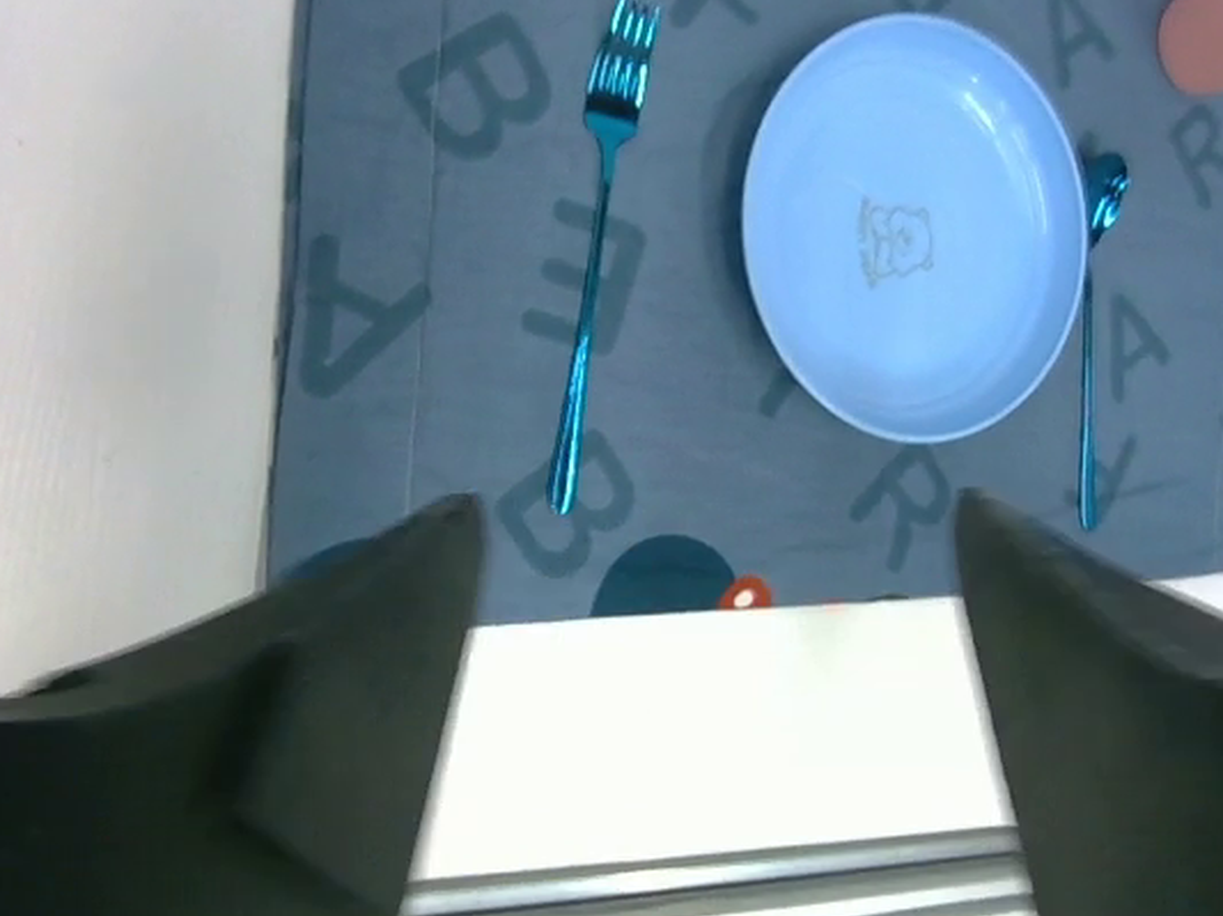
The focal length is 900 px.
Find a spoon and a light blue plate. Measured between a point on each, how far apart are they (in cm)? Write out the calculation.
Spoon: pixel (1107, 177), depth ~ 47.8 cm
Light blue plate: pixel (914, 200), depth ~ 44.5 cm
Offset across the image ~ 11.3 cm
Depth offset = 47.8 - 44.5 = 3.3 cm
Distance = sqrt(offset across the image**2 + depth offset**2) = sqrt(11.3**2 + 3.3**2) = 11.8 cm
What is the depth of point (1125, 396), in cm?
51.7
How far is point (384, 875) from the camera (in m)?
0.108
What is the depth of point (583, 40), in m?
0.374
